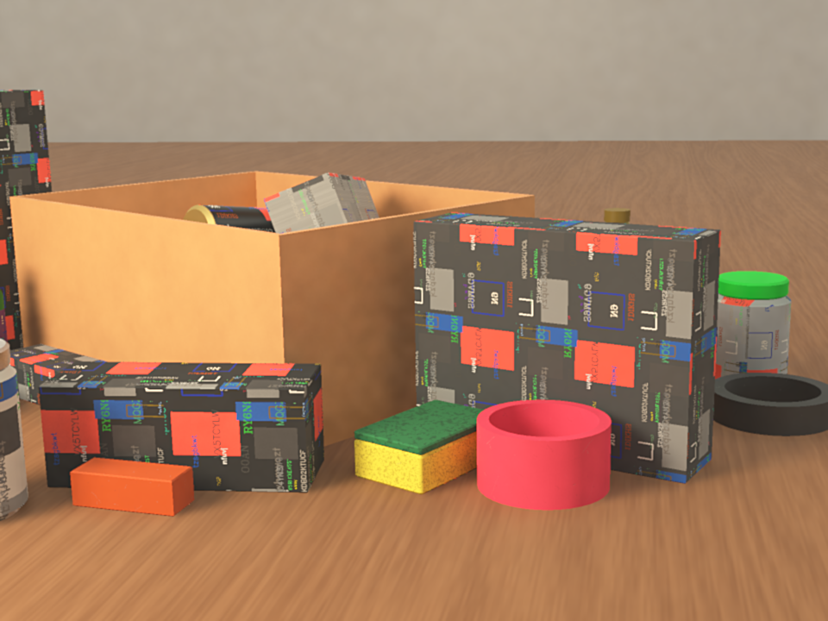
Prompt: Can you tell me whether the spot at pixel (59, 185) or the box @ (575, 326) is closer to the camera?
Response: Looks like the box @ (575, 326).

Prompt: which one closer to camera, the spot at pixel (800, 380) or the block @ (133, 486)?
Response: Looks like the block @ (133, 486).

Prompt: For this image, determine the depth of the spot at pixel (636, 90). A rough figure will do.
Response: It's roughly 3.94 metres from the lens.

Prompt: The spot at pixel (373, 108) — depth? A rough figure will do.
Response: Around 4.13 metres.

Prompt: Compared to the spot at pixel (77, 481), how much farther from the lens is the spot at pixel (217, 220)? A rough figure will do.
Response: 0.28 metres farther.

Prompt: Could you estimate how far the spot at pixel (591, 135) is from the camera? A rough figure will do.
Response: 4.00 metres or so.

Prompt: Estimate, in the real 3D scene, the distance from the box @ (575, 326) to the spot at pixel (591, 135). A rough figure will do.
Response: approx 3.28 metres

